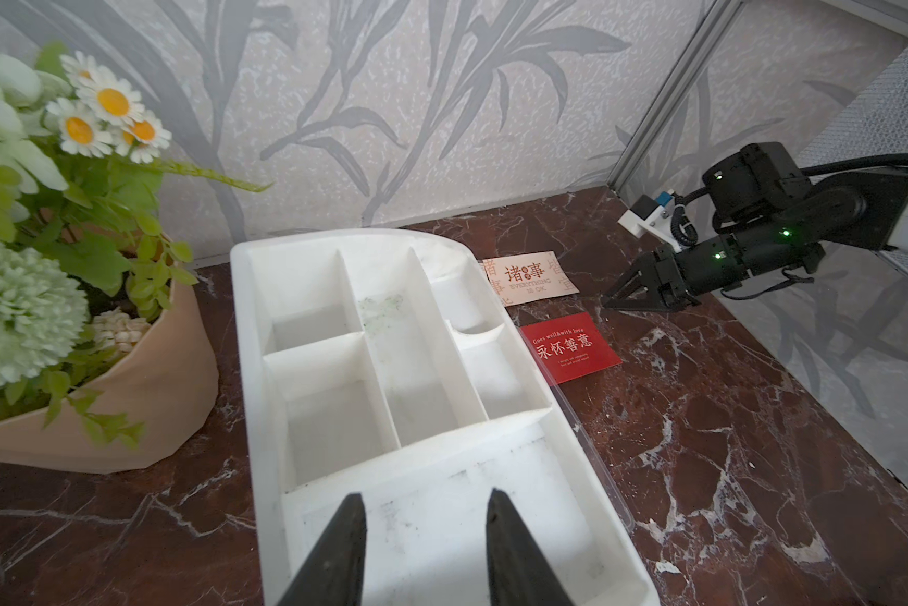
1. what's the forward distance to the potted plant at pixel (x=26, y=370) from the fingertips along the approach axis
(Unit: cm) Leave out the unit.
7.7
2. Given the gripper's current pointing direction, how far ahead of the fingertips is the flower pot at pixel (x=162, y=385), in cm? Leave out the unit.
16.8
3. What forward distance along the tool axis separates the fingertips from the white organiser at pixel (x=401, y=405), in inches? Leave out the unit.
4.5
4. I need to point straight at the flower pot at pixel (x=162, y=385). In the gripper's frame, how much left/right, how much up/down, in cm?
left 21.6, down 9.2
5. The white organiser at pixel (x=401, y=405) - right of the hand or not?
Nope
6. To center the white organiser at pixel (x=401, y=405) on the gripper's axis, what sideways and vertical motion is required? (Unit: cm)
left 1.5, down 6.5
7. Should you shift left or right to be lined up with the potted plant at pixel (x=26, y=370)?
left
